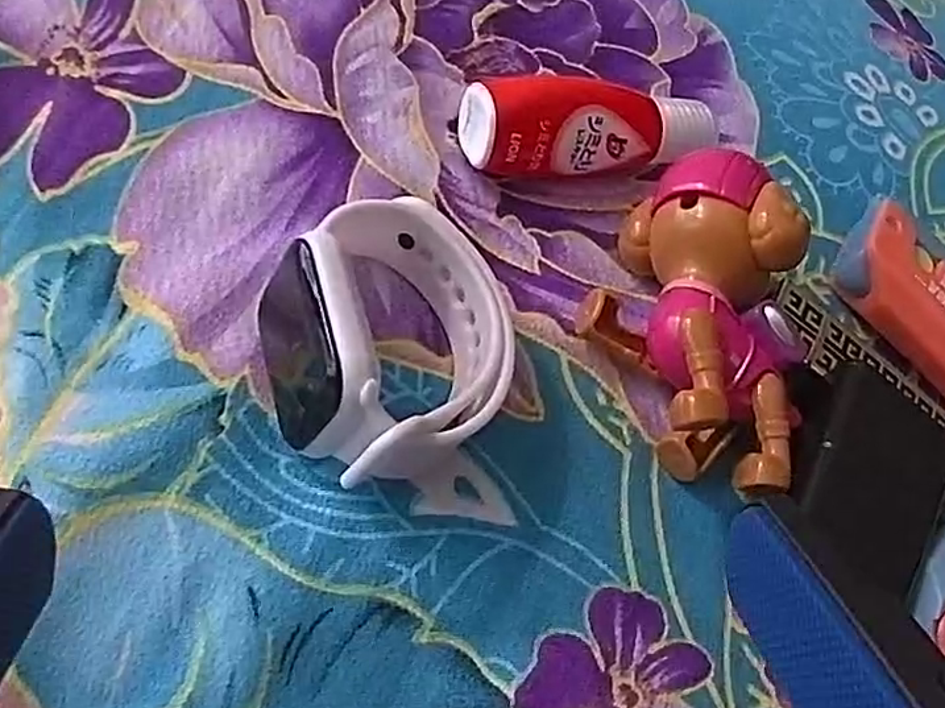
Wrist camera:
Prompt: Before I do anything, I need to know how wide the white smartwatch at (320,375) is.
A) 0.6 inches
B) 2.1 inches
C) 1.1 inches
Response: B

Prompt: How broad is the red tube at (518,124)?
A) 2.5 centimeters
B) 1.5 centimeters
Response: A

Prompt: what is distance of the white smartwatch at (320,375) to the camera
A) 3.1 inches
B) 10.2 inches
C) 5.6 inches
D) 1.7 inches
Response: C

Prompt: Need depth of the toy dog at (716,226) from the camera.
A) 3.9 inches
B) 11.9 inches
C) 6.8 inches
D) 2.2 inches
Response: C

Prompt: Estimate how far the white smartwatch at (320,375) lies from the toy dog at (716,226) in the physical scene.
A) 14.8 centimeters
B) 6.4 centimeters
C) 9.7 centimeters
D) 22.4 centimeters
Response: C

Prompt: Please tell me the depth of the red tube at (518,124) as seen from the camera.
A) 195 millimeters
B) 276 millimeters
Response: A

